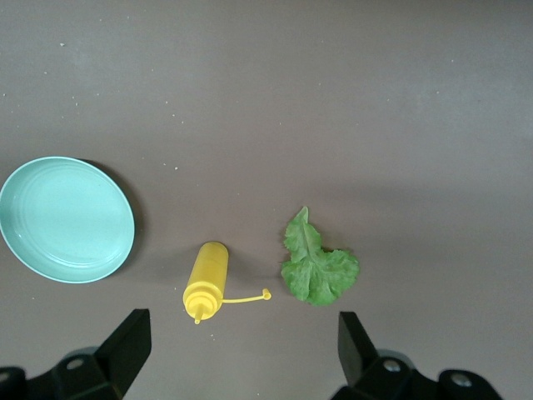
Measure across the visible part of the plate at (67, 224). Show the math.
True size: about 19.6 cm
Edge pixels: (67, 157), (67, 282)
Size in pixels = 282 - 157 = 125 px
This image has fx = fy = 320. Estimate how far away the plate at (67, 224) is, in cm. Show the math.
Depth = focal length * true size / size in pixels = 320 * 19.6 / 125 = 50.2 cm
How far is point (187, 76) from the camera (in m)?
0.451
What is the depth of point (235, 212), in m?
0.504
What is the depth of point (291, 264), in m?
0.517
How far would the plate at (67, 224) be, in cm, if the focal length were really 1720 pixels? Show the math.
Depth = focal length * true size / size in pixels = 1720 * 19.6 / 125 = 269.7 cm
